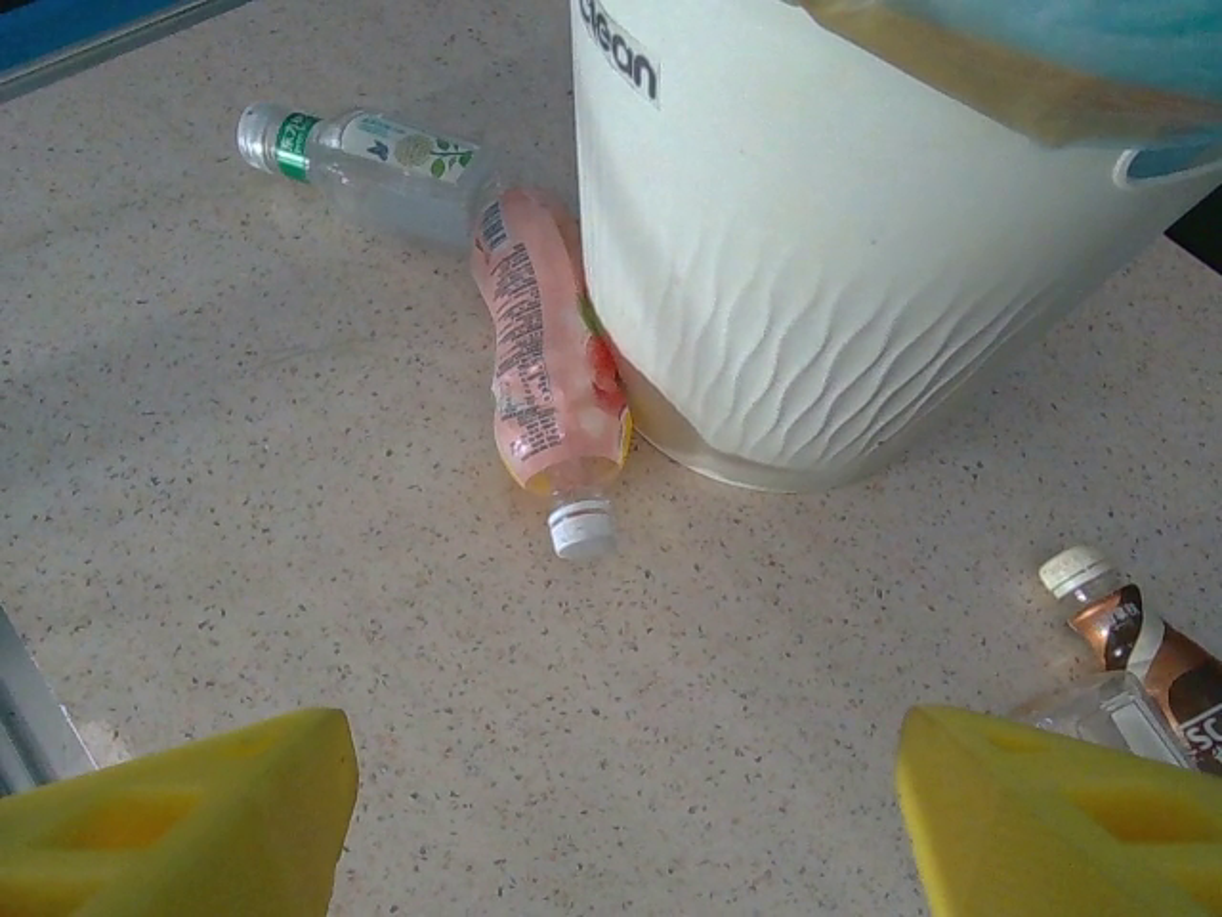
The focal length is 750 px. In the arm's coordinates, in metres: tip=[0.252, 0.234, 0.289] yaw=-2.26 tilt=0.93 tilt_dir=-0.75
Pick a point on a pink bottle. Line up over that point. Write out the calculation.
Pink bottle: pixel (541, 363)
Going straight down, the gripper lands at: (571, 813)
Gap right in the picture ≈ -0.021 m
Gap up in the picture ≈ 0.198 m
Picture right, in the arm's axes = (cos(yaw), sin(yaw)) = (cos(-2.26), sin(-2.26)) = (-0.636, -0.772)
Picture up, in the arm's axes = (-sin(yaw), cos(yaw)) = (0.772, -0.636)
Move = gap right · picture right + gap up · picture up = -0.021 · (-0.636, -0.772) + 0.198 · (0.772, -0.636) = (0.166, -0.110) m
Goal = tip + move = (0.252, 0.234) + (0.166, -0.110) = (0.418, 0.124) m
Length of the move = √(0.166² + (-0.110)²) = 0.199 m
Already lined up (within 0.02 m)? 0.199 ≥ 0.02, so no
